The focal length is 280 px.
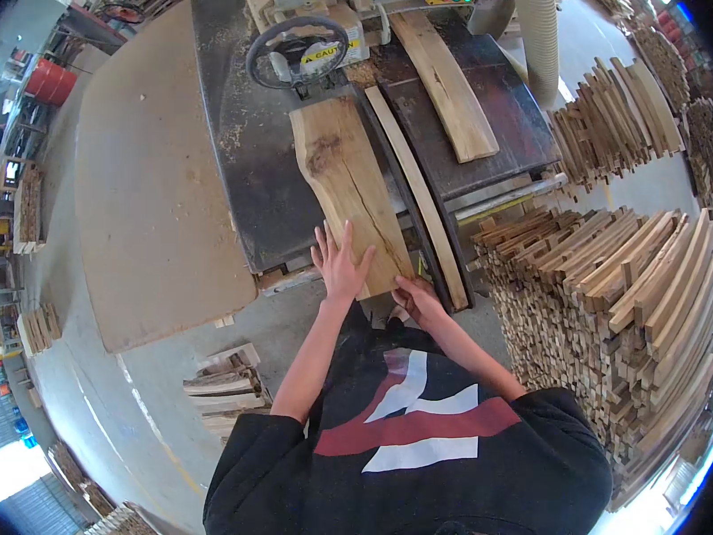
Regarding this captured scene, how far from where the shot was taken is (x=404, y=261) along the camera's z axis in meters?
0.584

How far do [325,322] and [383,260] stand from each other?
180mm

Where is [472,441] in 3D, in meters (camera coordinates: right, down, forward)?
(0.125, 0.184, 0.227)

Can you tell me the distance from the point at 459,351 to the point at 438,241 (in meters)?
0.221

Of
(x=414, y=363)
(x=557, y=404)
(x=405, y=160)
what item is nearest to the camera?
(x=557, y=404)

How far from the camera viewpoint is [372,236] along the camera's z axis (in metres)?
0.580

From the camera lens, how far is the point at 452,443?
228mm

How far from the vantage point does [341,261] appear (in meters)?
0.566

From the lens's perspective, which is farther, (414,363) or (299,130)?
(299,130)

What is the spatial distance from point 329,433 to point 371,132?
57.7 centimetres

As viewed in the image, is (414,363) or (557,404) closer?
(557,404)

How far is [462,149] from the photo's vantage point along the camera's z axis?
1.810 feet

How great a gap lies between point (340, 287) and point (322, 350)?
0.440 feet

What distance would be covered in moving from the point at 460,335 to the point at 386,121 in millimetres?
468

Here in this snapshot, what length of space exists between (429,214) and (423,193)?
4.4cm

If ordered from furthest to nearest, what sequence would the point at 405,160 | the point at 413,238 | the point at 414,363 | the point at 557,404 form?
the point at 413,238 → the point at 405,160 → the point at 414,363 → the point at 557,404

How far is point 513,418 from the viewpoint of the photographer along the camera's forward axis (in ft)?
0.791

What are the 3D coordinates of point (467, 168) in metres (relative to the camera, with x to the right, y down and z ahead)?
(0.271, -0.236, 0.593)

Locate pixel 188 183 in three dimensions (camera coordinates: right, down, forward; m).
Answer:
(-0.468, -0.235, 0.636)

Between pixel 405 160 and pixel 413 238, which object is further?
pixel 413 238

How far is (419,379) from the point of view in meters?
0.397

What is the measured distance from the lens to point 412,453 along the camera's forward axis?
0.729 feet

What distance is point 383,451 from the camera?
23.2 centimetres
